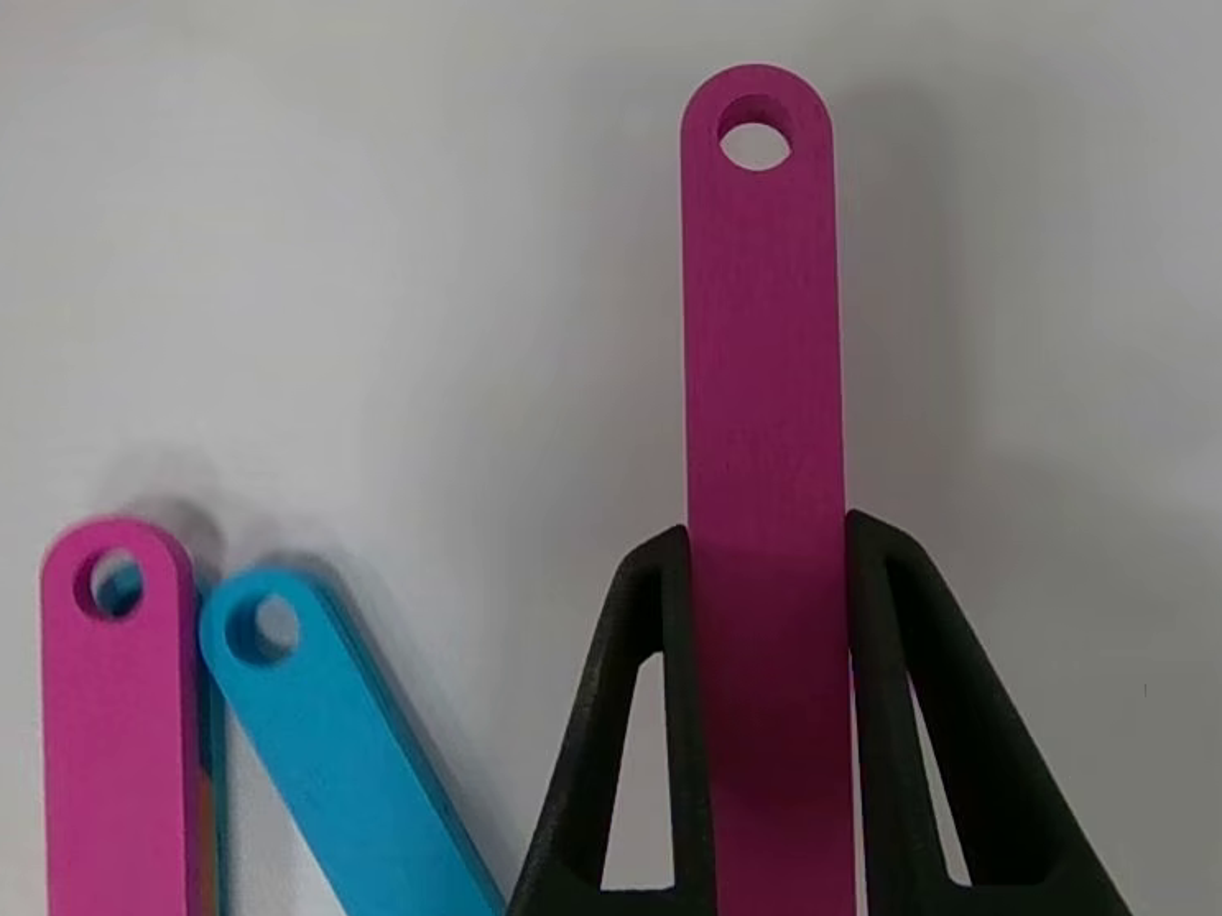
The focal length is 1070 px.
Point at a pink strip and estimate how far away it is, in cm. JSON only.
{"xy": [760, 216], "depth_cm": 12.5}
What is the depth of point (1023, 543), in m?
0.145
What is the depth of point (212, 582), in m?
0.150
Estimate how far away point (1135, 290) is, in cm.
14.4
